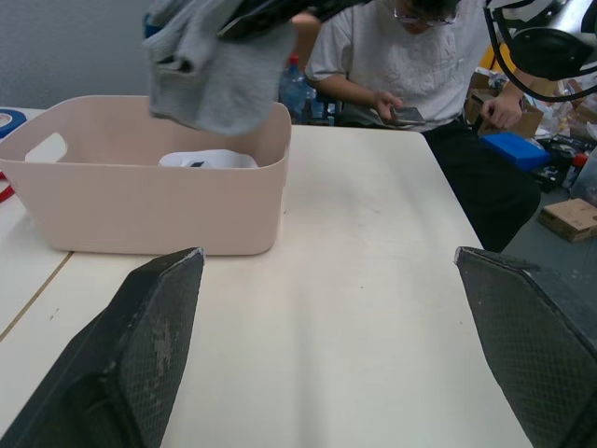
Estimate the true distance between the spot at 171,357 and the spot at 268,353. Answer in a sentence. The distance separating the spot at 171,357 and the spot at 268,353 is roughly 210 mm.
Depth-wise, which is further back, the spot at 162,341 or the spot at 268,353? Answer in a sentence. Looking at the spot at 162,341 and the spot at 268,353, the one further back is the spot at 268,353.
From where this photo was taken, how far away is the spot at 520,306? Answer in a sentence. Measured from the camera, the spot at 520,306 is 71 mm away.
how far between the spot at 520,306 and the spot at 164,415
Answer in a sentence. A string stretched from the spot at 520,306 to the spot at 164,415 would measure 72 mm.
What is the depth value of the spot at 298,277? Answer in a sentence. The spot at 298,277 sits 340 mm from the camera.
